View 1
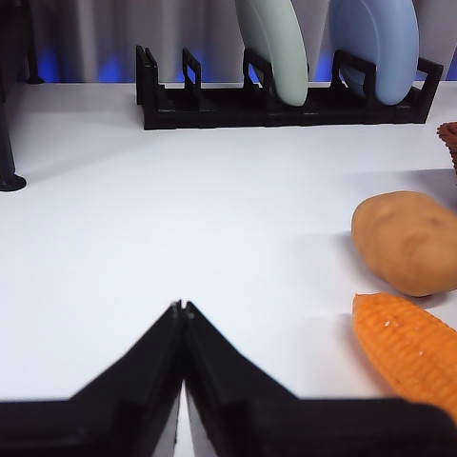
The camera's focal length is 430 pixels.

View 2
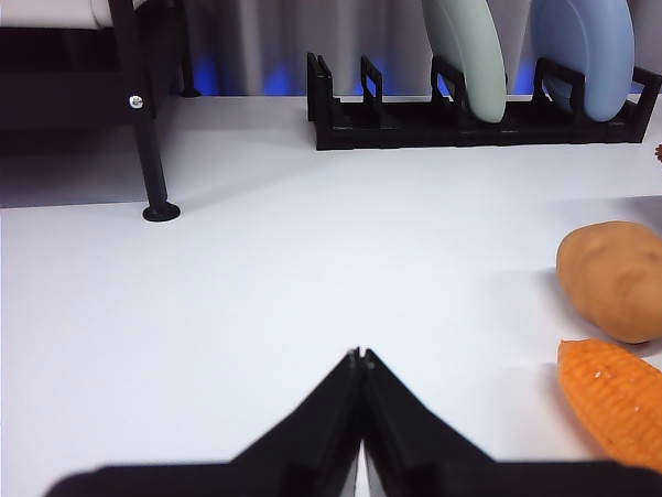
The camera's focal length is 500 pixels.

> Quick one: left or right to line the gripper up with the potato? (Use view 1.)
right
